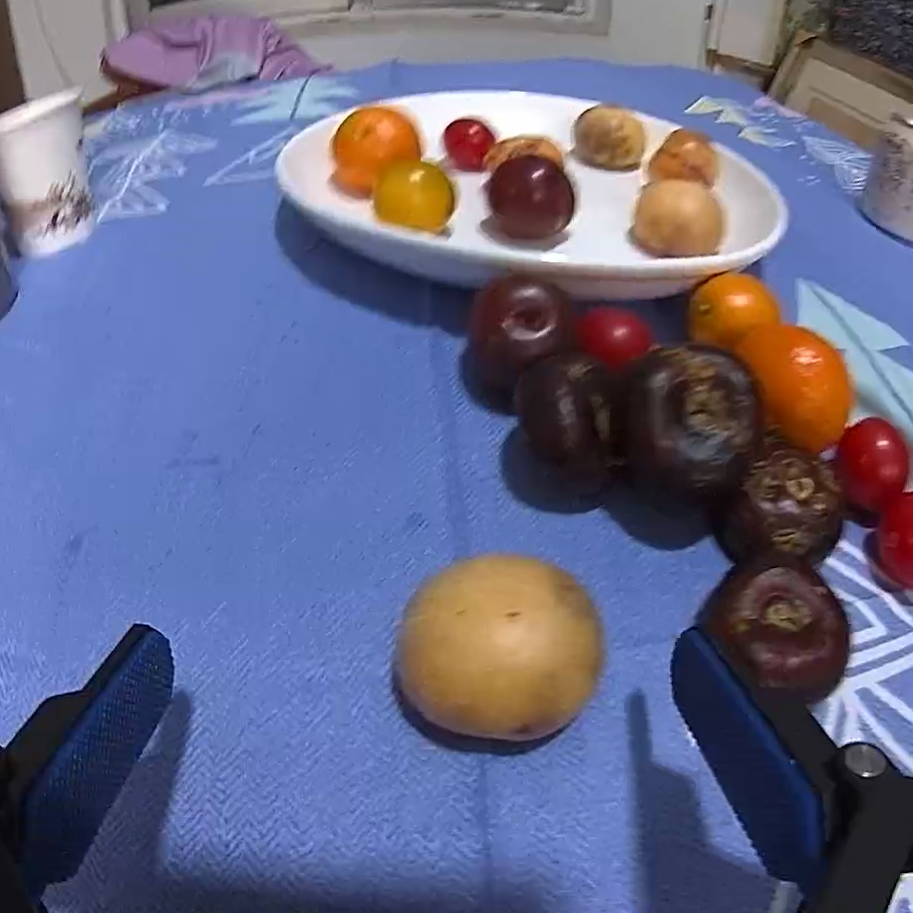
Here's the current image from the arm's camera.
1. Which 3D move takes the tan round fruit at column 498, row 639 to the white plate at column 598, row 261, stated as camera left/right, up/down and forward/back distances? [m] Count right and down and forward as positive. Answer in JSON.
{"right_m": 0.044, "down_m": -0.100, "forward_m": 0.076}
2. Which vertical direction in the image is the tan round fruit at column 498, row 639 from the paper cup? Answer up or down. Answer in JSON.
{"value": "down"}
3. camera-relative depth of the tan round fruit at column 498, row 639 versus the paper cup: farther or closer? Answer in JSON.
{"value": "closer"}
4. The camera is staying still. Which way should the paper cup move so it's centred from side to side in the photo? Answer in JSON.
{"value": "right"}
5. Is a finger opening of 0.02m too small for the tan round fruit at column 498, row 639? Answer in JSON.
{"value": true}
